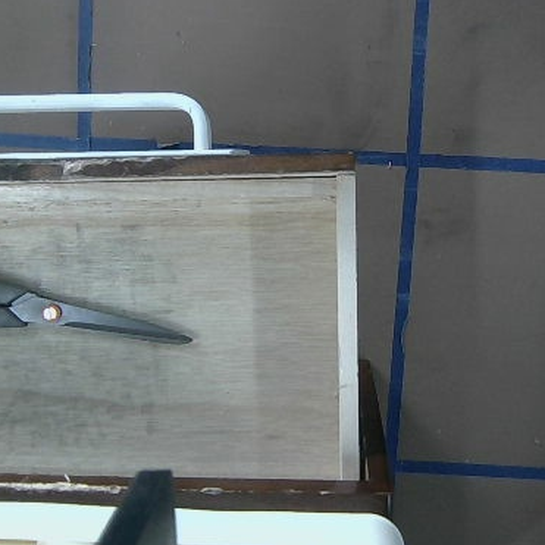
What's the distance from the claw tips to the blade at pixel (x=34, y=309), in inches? 11.6 in.
